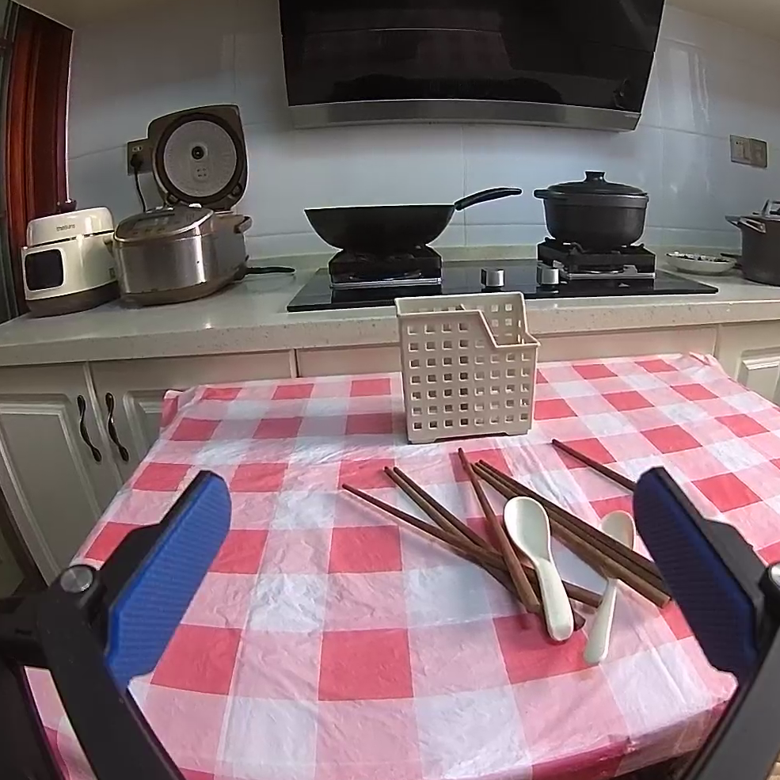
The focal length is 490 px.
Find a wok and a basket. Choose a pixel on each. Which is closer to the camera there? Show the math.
Wok: at (362, 230), depth ~ 88.2 cm
Basket: at (467, 351), depth ~ 50.2 cm
Comparison: 50.2 < 88.2
Closer to the camera: basket
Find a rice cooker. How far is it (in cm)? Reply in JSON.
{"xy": [67, 254], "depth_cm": 81.9}
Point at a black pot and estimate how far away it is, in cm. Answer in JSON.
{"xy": [595, 211], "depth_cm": 91.8}
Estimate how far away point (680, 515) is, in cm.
8.9
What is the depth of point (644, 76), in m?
1.045
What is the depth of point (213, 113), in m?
0.985
